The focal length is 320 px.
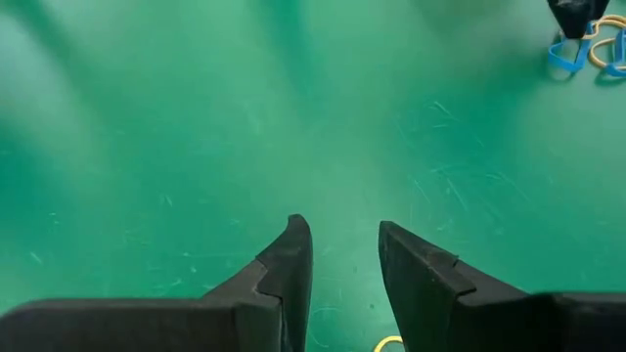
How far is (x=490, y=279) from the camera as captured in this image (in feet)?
0.217

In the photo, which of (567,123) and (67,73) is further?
(67,73)

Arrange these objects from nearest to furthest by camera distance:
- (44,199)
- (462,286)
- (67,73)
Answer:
(462,286)
(44,199)
(67,73)

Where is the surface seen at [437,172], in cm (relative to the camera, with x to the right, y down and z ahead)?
(8.5, -0.3, 22.4)

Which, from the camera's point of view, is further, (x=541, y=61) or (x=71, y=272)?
(x=541, y=61)

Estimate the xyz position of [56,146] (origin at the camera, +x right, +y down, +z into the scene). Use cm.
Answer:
(-19.8, -2.3, 23.8)

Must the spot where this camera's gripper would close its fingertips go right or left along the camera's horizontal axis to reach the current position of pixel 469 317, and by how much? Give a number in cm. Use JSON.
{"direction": "right", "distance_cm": 1.7}

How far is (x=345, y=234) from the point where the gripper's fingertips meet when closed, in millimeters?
95

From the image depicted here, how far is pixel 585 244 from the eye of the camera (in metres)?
0.197

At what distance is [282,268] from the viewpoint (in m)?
0.069

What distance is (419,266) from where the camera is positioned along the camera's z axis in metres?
0.075

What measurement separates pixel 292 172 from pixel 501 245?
0.470 feet

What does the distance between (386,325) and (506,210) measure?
0.111 metres

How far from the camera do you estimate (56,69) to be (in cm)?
27.8

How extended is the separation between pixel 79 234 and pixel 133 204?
0.118 ft

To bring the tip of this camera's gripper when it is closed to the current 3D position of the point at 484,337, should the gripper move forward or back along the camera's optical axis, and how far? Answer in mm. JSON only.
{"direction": "back", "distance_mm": 57}

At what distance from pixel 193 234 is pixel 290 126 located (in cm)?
10.5

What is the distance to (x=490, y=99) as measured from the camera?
259 mm

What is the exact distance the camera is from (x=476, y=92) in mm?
262

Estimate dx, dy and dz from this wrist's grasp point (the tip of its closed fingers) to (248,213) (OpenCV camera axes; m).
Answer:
(-0.056, 0.006, 0.101)

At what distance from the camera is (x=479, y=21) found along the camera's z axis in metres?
0.308

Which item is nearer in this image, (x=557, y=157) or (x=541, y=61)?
(x=557, y=157)

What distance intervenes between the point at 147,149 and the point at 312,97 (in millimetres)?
133

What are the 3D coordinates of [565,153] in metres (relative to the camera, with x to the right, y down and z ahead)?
(0.184, -0.018, 0.232)

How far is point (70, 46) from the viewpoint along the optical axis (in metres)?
0.293

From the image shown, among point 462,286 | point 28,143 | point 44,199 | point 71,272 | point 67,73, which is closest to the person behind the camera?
point 462,286

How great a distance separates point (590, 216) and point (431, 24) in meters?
0.211
